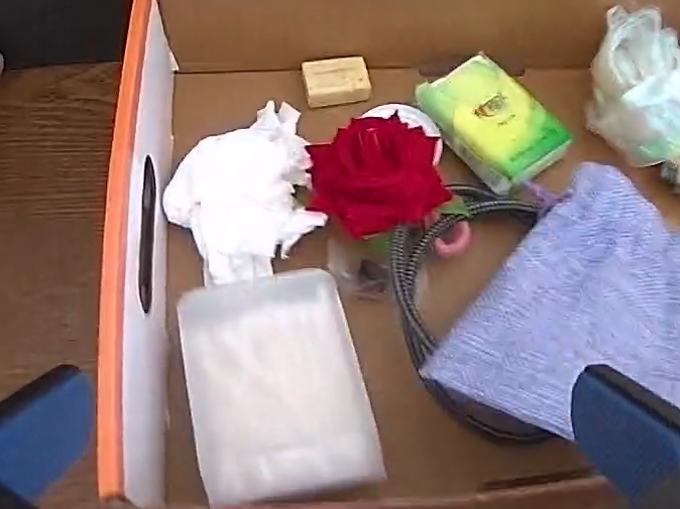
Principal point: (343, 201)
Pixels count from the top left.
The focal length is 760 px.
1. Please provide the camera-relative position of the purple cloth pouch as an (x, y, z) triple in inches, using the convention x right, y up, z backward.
3.9, -1.9, -11.4
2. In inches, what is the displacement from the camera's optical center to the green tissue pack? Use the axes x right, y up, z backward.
2.9, 1.2, -13.8
